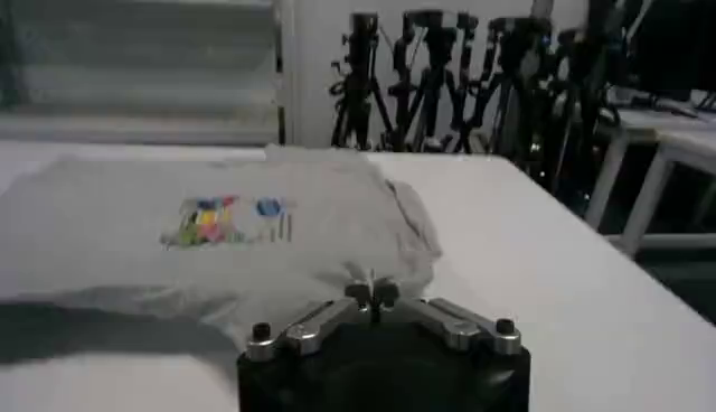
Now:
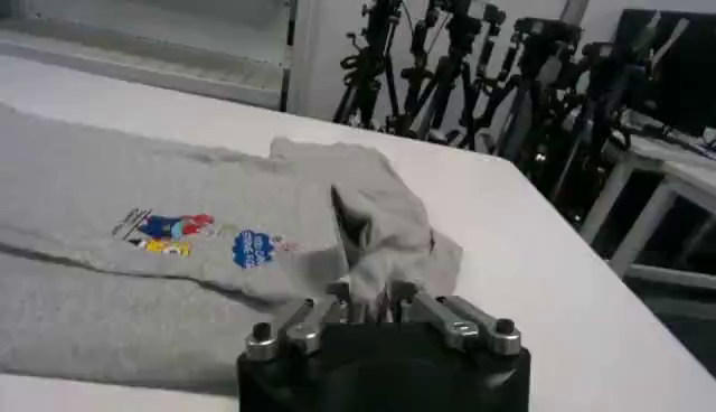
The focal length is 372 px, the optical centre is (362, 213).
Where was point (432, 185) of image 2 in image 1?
[435, 195]
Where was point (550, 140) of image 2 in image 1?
[543, 128]
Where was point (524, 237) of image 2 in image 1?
[528, 230]
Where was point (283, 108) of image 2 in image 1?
[282, 143]
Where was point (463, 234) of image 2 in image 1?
[472, 237]
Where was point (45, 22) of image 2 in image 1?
[51, 102]
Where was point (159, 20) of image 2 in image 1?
[154, 81]
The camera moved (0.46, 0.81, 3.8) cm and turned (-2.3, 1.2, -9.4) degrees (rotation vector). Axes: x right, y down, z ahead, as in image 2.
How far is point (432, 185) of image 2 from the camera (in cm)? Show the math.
In image 1: (435, 195)
Lens distortion: small
Corrected for the turn = (435, 195) rotated by (2.3, -1.2, 9.4) degrees = (430, 192)
Parallax in y = 192 - 185 = 7 px, too small to triangulate
Depth ≈ 55.1 cm
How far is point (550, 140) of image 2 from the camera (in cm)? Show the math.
In image 1: (543, 128)
Lens distortion: small
Corrected for the turn = (543, 128) rotated by (2.3, -1.2, 9.4) degrees = (548, 143)
Parallax in y = 143 - 140 = 3 px, too small to triangulate
Depth ≈ 126.5 cm
